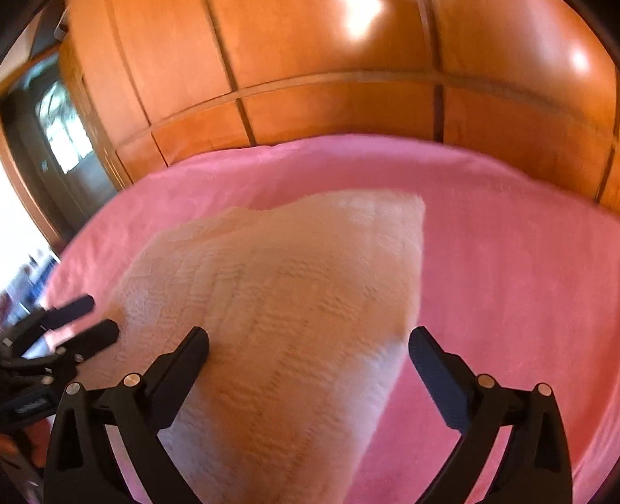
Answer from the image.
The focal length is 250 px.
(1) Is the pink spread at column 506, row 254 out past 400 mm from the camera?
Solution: No.
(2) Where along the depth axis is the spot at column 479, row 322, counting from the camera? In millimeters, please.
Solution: About 151 mm.
